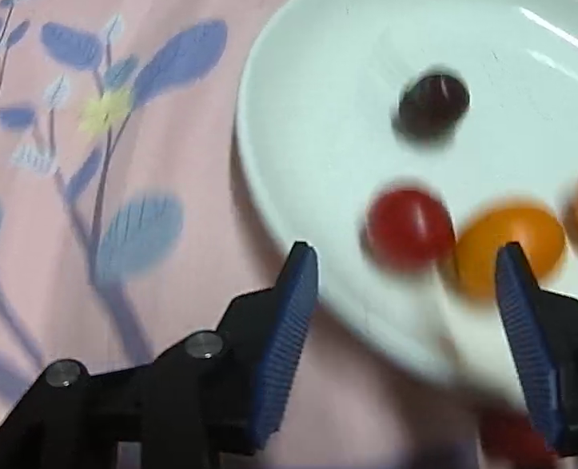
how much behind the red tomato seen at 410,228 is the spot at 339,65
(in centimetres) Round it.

7

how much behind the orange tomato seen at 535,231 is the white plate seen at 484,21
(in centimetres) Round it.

10

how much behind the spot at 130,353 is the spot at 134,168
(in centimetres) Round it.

3

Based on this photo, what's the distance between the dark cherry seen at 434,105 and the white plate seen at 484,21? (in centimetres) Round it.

10

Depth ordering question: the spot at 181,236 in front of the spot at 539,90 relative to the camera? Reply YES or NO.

YES.

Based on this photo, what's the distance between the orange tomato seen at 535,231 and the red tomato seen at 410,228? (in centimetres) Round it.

4

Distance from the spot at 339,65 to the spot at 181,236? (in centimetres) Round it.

11

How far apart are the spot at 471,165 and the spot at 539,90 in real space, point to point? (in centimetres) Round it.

7

